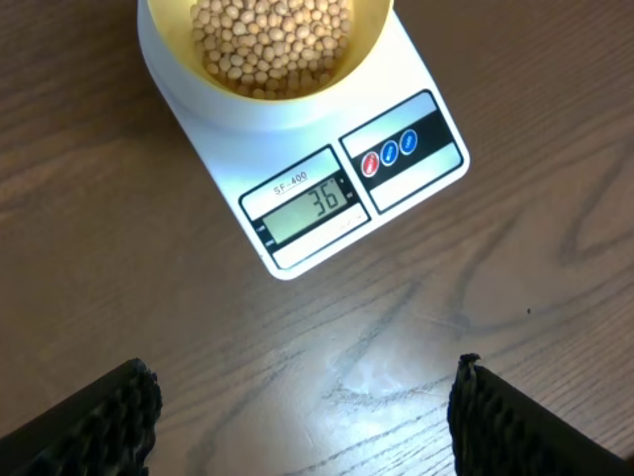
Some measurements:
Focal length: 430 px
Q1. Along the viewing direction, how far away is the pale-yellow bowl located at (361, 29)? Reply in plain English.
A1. From where the picture was taken, the pale-yellow bowl located at (361, 29) is about 0.235 m away.

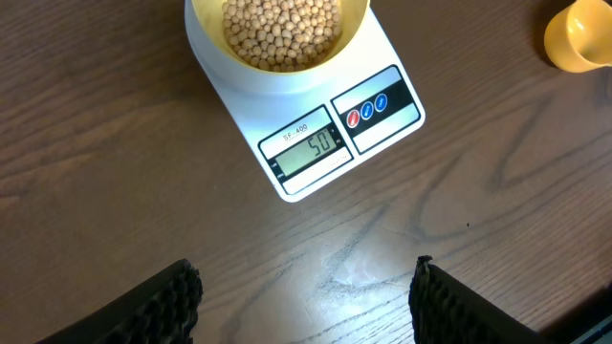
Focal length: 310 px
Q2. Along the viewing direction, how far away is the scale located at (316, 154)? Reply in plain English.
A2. From where the picture was taken, the scale located at (316, 154) is about 0.271 m away.

